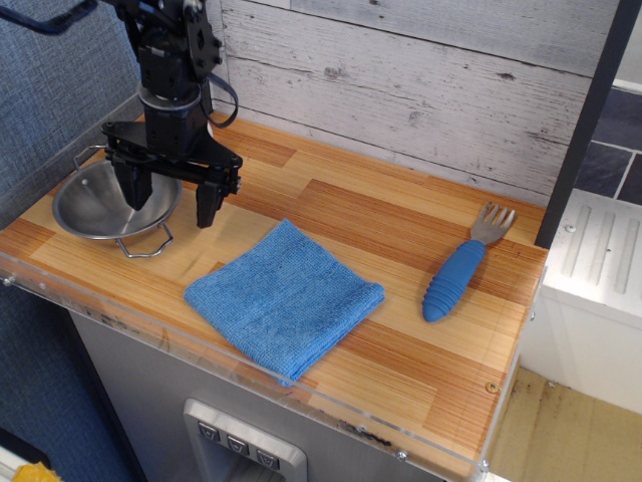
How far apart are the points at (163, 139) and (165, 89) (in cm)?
4.1
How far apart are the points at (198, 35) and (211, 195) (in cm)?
11.8
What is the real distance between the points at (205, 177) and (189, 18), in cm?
12.6
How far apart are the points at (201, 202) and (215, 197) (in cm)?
1.4
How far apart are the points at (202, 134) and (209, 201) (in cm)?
4.8
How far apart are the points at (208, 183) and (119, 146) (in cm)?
6.9
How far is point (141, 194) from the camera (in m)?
0.467
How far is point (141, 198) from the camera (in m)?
0.469
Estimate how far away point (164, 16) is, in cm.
31.6
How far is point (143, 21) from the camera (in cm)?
33.9
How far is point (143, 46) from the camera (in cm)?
36.2
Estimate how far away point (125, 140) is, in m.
0.423
